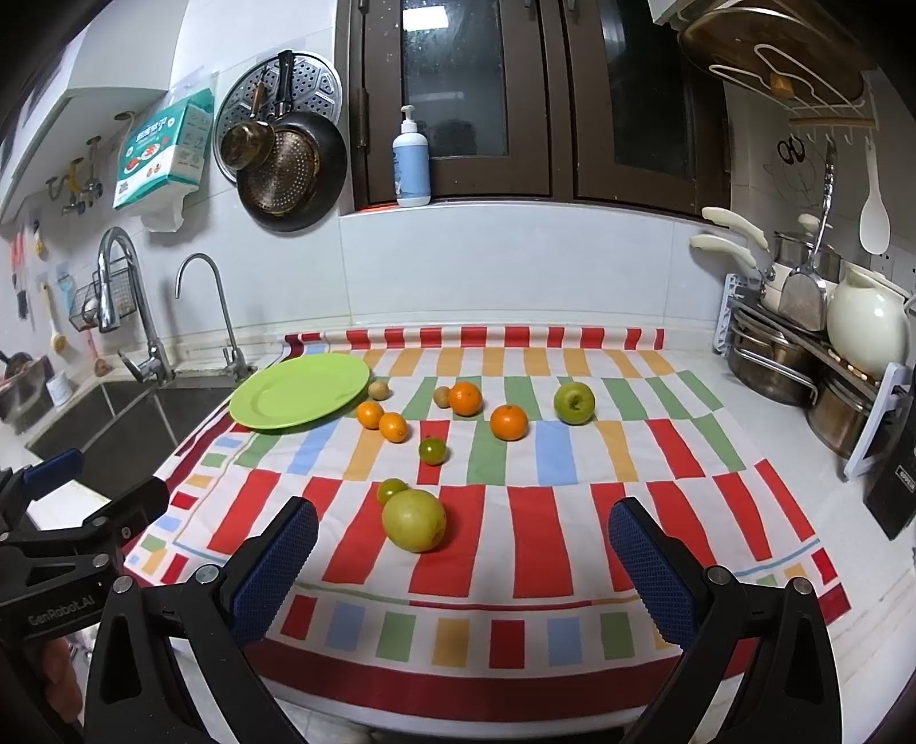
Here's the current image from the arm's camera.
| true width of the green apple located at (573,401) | 0.048 m. |
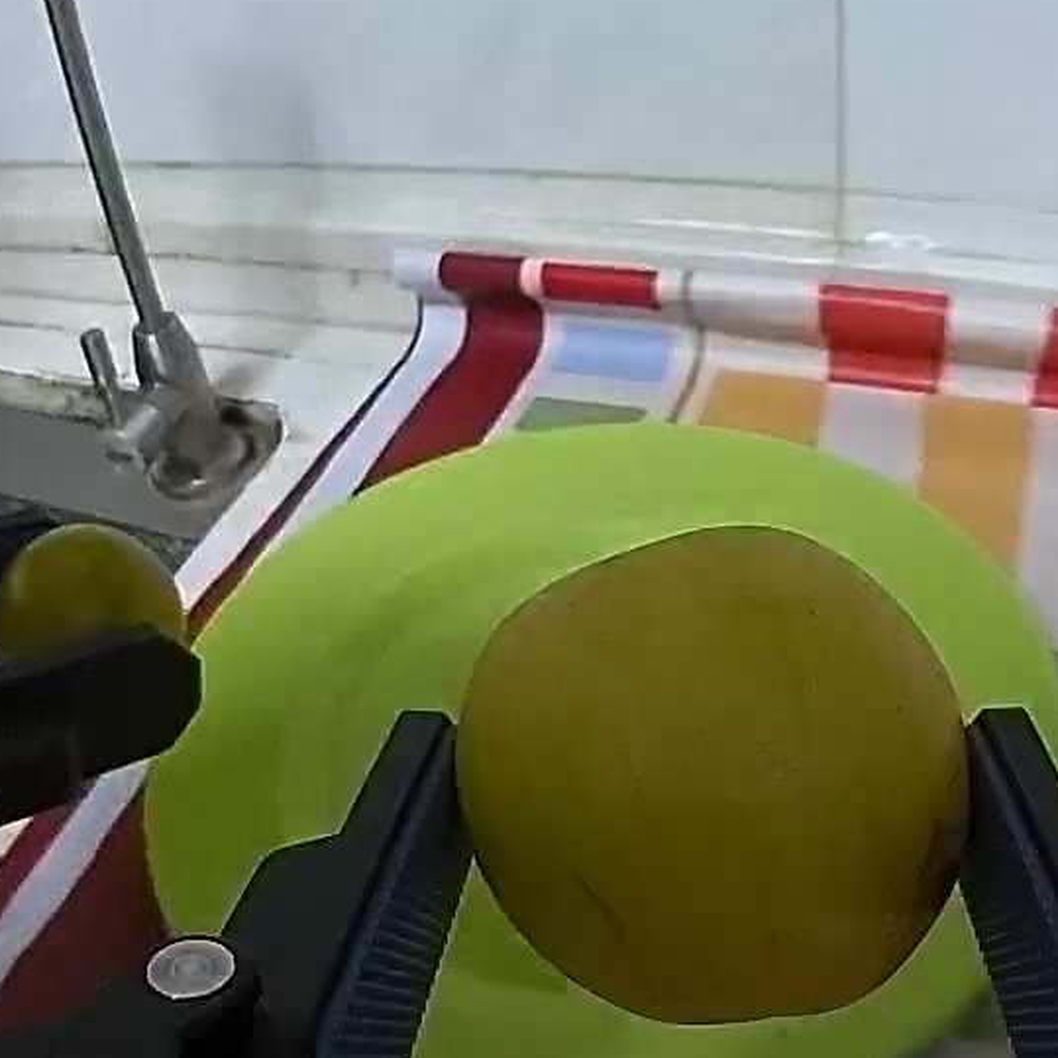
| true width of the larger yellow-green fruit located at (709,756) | 0.045 m. |
